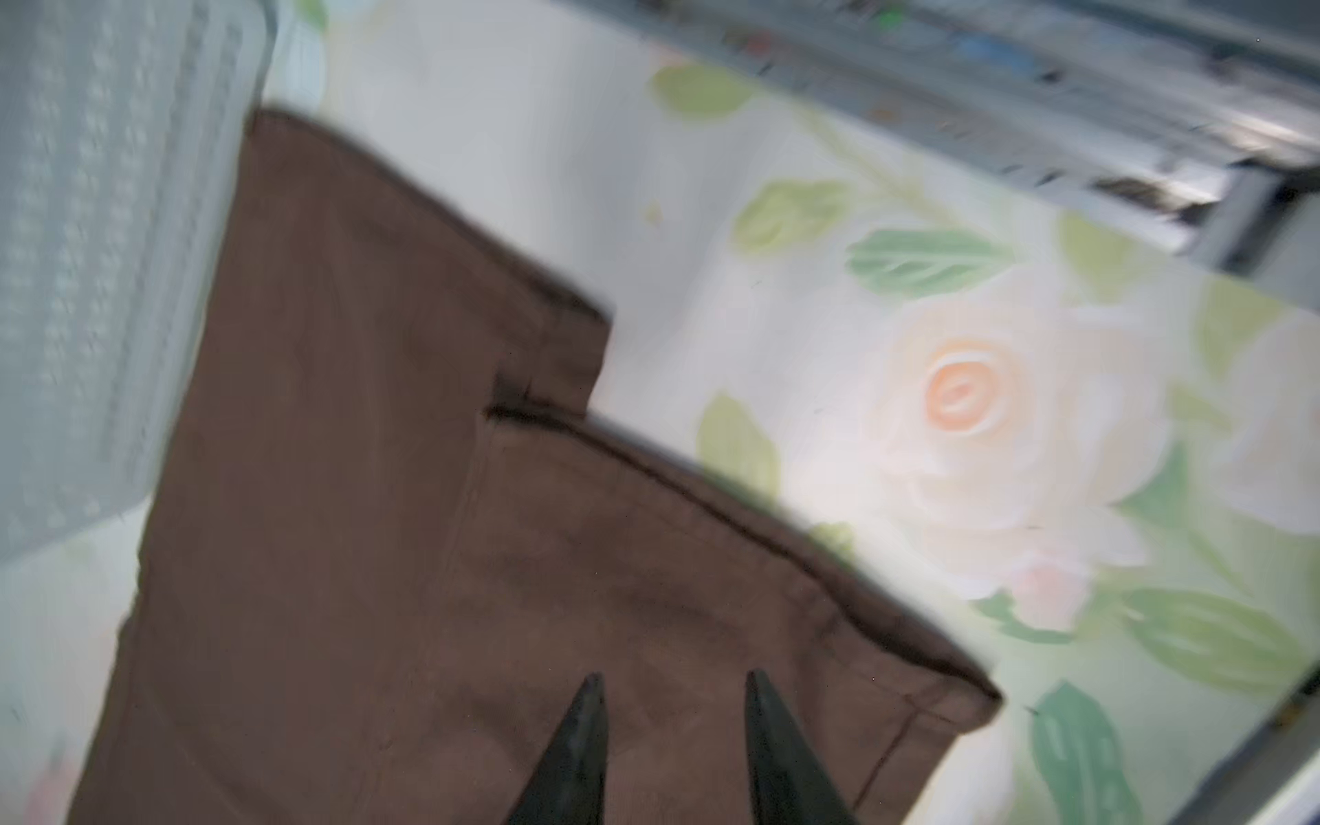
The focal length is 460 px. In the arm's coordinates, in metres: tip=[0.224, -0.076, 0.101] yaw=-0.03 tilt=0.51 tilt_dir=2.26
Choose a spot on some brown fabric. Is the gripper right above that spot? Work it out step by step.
Brown fabric: at (410, 548)
Going straight down, the gripper lands at: (742, 546)
Gap right in the image ≈ -0.165 m
Gap up in the image ≈ -0.018 m
Image right, in the arm's axes = (cos(yaw), sin(yaw)) = (cos(-0.03), sin(-0.03)) = (1.000, -0.030)
Image up, in the arm's axes = (-sin(yaw), cos(yaw)) = (0.030, 1.000)
Move = gap right · image right + gap up · image up = -0.165 · (1.000, -0.030) + (-0.018) · (0.030, 1.000) = (-0.166, -0.013) m
New position = tip + move = (0.224, -0.076) + (-0.166, -0.013) = (0.058, -0.089) m
Distance to move = √((-0.166)² + (-0.013)²) = 0.167 m
Lined up (within 0.02 m)? 0.167 ≥ 0.02, so no
